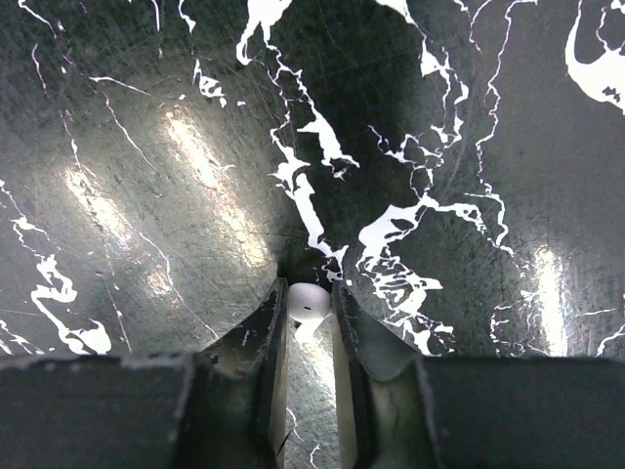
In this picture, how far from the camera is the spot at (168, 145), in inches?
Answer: Approximately 4.8 inches.
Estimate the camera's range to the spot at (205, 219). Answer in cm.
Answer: Approximately 13.6 centimetres.
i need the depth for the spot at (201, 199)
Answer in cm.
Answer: Approximately 13.2 centimetres.
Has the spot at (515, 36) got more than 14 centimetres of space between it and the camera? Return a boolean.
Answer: False
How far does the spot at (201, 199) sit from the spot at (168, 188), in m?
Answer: Approximately 0.012 metres.
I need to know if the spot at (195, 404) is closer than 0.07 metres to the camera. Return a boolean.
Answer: True
